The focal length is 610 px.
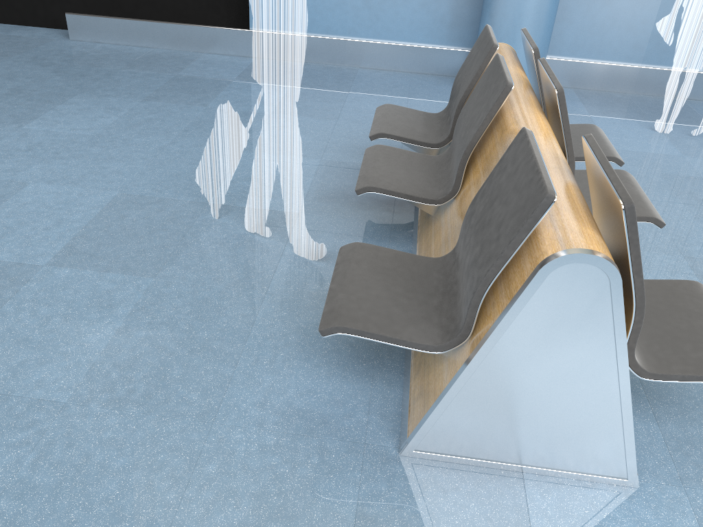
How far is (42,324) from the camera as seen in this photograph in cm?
232

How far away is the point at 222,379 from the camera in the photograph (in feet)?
6.98

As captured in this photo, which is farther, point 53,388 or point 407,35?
point 407,35

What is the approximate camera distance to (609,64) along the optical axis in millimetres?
5444

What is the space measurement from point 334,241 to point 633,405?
1.49 meters

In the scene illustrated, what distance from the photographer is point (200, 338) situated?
2.31 m

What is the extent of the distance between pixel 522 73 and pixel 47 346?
234 cm

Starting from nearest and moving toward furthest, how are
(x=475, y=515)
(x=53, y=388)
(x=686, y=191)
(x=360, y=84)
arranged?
(x=475, y=515)
(x=53, y=388)
(x=686, y=191)
(x=360, y=84)

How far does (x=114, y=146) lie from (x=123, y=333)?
1891mm

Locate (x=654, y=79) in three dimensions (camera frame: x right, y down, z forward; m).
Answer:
(2.72, -1.65, 5.47)

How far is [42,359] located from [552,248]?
1.76 metres

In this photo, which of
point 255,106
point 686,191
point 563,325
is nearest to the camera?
point 563,325

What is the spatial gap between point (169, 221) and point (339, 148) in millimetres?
1378

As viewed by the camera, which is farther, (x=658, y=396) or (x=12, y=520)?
(x=658, y=396)

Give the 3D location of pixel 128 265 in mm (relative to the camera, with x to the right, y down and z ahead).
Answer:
(-986, 11, 2686)

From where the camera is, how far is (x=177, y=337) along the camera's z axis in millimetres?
2304

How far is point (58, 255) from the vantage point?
2720 millimetres

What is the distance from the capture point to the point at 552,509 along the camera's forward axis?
1.77 metres

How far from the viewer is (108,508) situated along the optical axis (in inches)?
66.2

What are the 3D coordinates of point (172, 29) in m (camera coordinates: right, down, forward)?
(-1.68, -2.21, 5.73)

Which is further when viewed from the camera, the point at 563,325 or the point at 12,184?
the point at 12,184

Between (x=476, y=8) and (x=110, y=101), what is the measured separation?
125 inches

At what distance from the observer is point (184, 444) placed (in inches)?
74.1
